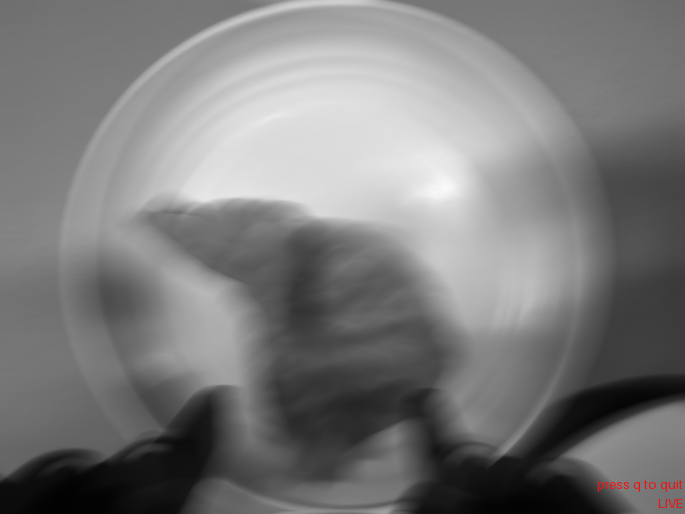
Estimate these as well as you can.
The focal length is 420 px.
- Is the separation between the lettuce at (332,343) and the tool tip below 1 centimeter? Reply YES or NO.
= NO
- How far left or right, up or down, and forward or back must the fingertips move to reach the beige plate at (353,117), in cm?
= 1.4 to the right, then 12.0 up, then 1.5 forward
